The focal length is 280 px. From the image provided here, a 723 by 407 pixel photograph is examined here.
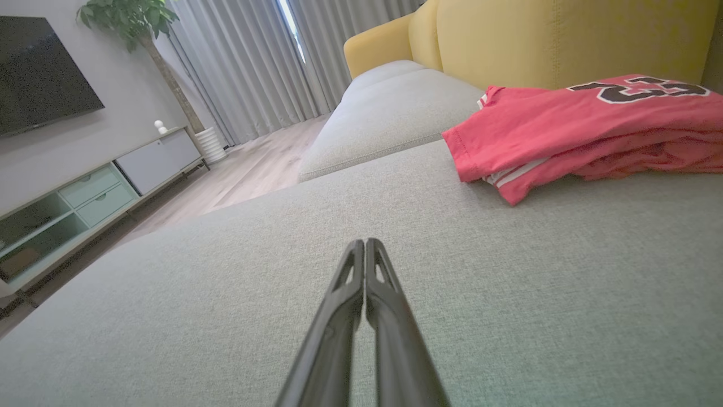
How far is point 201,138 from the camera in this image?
9.917 feet

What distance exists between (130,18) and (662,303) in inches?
150.42

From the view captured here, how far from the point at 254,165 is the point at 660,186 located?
255.0 centimetres

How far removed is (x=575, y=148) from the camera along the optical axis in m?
0.222

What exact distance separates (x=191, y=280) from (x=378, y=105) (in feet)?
2.458

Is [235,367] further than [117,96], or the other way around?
[117,96]

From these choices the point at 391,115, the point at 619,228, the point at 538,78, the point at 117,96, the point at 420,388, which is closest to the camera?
the point at 420,388

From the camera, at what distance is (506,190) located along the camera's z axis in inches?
9.52

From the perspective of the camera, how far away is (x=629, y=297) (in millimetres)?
155

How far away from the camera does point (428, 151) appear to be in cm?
41.6

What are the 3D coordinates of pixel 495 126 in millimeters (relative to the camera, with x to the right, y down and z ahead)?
(141, -104, 290)

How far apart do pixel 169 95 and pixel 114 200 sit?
1.750m

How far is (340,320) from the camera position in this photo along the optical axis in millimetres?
70

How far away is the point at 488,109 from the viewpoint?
30.4 cm

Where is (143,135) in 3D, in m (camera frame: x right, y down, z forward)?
(-2.083, -0.858, 2.595)

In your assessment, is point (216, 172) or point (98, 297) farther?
point (216, 172)

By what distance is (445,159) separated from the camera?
0.359m
